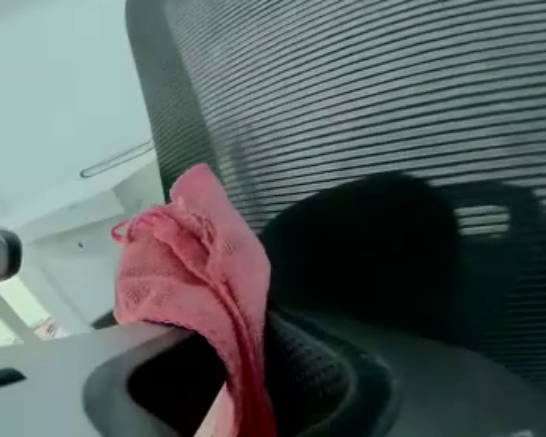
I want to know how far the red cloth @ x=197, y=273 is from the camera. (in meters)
Approximately 0.096 m.
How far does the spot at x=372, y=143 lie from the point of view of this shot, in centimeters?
Approximately 11.8 cm.
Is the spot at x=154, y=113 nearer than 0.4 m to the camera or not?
Yes.
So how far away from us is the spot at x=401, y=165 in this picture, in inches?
Approximately 4.4 in.
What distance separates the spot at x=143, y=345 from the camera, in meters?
Approximately 0.067 m.
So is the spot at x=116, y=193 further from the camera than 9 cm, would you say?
Yes.
